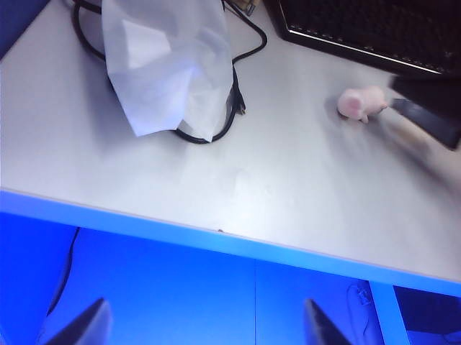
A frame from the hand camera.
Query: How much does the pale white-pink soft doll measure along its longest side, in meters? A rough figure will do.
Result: 0.06m
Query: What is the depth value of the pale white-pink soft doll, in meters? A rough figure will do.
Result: 0.35m
